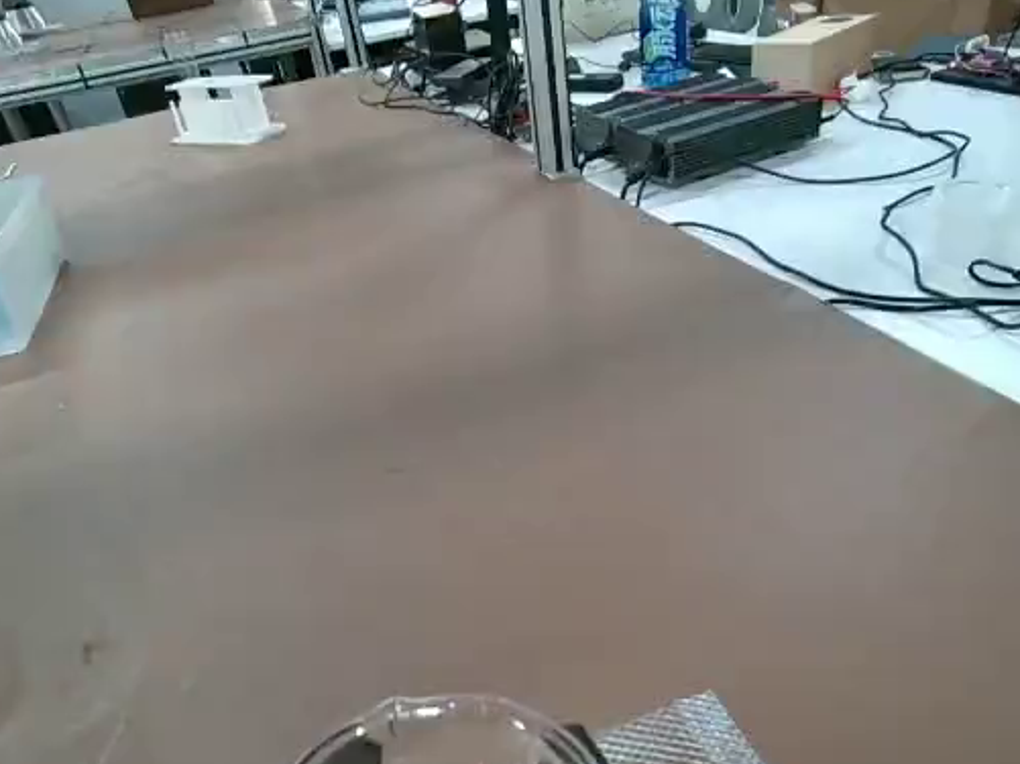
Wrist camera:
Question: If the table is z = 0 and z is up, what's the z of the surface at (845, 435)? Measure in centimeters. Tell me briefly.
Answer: It's 0.0 centimeters up.

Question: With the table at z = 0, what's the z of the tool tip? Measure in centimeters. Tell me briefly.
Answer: The drop is 17.2 centimeters.

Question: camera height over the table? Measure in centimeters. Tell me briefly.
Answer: The camera is at 30.6 centimeters.

